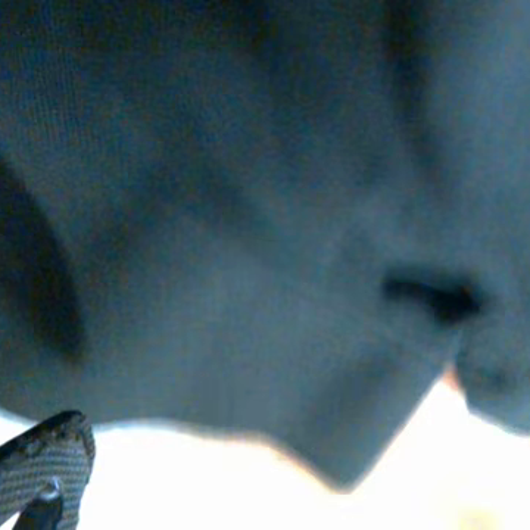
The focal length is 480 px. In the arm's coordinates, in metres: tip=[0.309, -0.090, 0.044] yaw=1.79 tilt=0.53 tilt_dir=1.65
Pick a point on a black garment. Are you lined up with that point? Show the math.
Black garment: pixel (214, 212)
Going straight down, the gripper lands at: (219, 296)
Gap right in the image ≈ 0.001 m
Gap up in the image ≈ 0.026 m
Image right, in the arm's axes = (cos(yaw), sin(yaw)) = (cos(1.79), sin(1.79)) = (-0.217, 0.976)
Image up, in the arm's axes = (-sin(yaw), cos(yaw)) = (-0.976, -0.217)
Move = gap right × image right + gap up × image up = 0.001 × (-0.217, 0.976) + 0.026 × (-0.976, -0.217) = (-0.026, -0.005) m
Target = tip + move = (0.309, -0.090) + (-0.026, -0.005) = (0.283, -0.095) m
Distance to move = √((-0.026)² + (-0.005)²) = 0.026 m
Lined up (within 0.02 m)? 0.026 ≥ 0.02, so no
